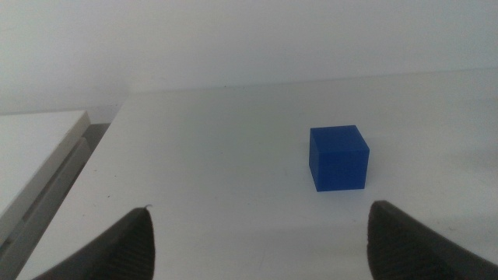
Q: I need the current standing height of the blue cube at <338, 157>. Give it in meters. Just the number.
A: 0.049
